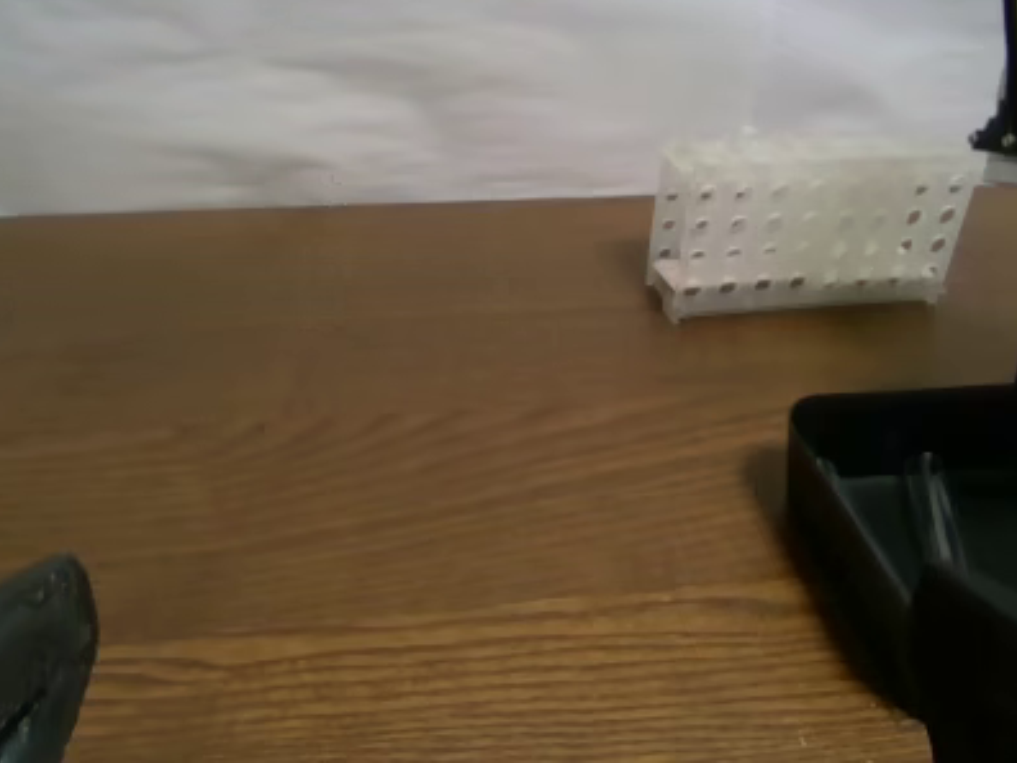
Operator: To grasp the holed white block, what opening width is needed?
Robot: 0.098 metres
Operator: i need the depth for the holed white block
Robot: 0.477 metres
Operator: Please estimate the real-world length of the holed white block, taking its longest visible dimension.
Robot: 0.185 metres
